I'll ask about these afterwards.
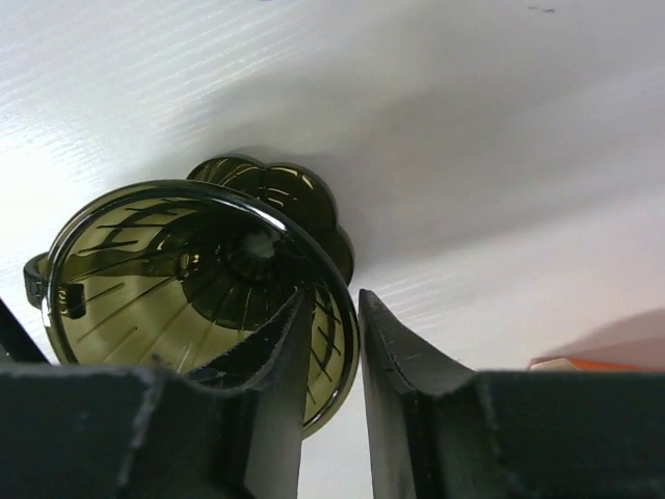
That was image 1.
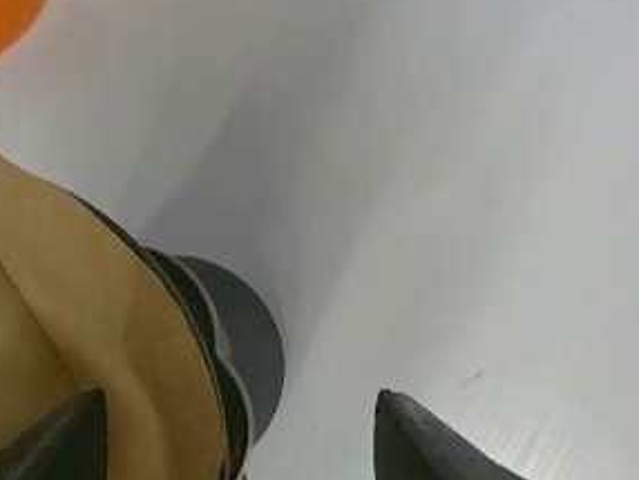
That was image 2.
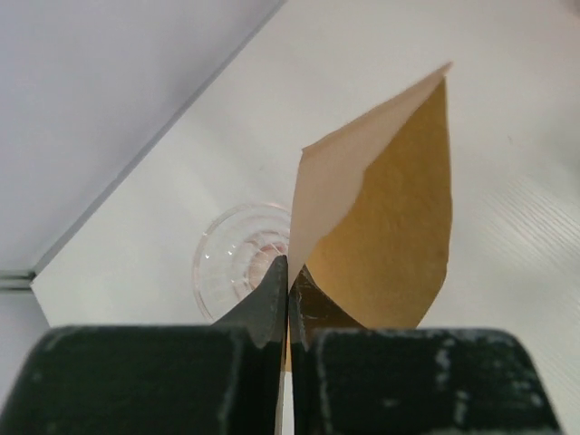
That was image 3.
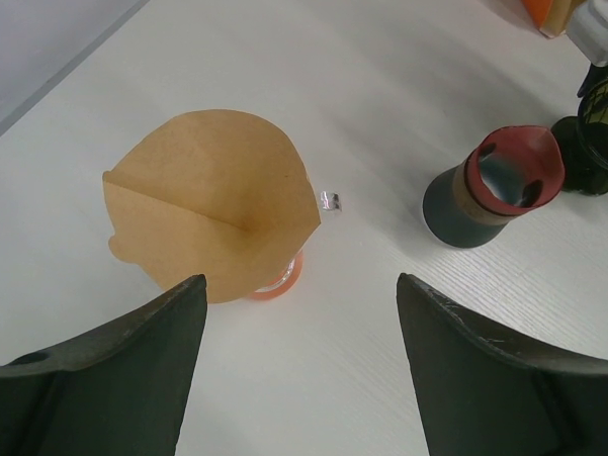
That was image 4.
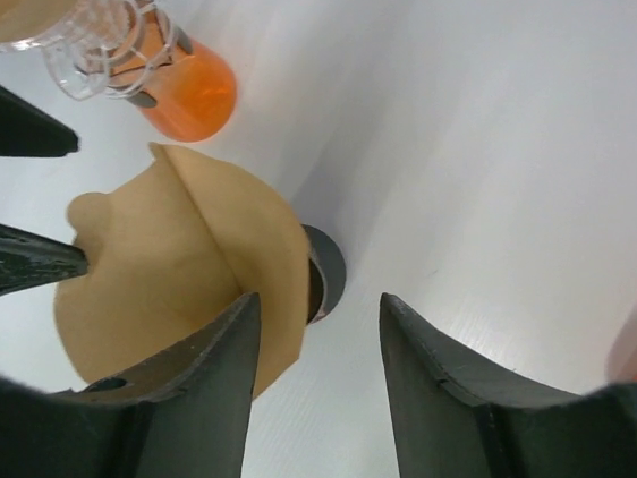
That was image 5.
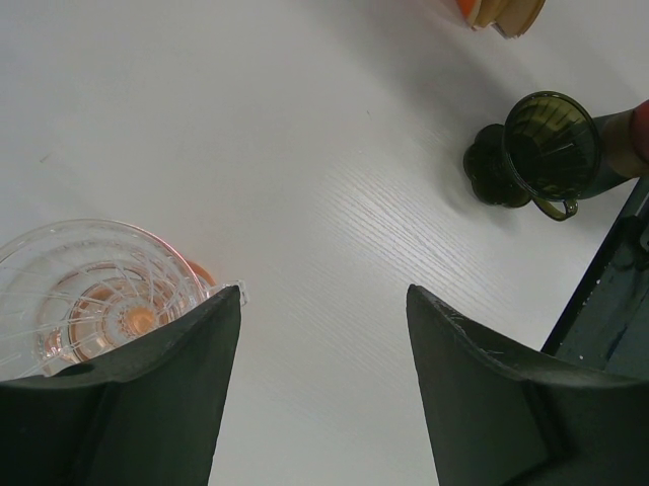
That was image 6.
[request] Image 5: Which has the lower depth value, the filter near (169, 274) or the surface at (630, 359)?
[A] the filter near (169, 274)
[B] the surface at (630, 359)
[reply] [A]
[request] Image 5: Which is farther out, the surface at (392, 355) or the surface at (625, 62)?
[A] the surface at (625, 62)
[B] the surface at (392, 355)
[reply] [A]
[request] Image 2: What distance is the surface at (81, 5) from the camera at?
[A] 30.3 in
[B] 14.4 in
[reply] [B]
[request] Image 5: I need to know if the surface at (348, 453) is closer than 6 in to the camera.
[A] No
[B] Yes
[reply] [A]
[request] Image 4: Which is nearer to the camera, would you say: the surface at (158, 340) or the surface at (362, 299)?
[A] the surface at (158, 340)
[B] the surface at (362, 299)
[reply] [A]
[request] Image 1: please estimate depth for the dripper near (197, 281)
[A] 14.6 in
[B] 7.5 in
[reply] [B]
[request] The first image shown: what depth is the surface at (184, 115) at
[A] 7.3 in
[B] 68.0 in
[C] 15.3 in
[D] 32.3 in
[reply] [A]
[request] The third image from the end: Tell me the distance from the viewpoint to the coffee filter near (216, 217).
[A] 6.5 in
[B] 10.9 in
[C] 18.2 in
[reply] [B]
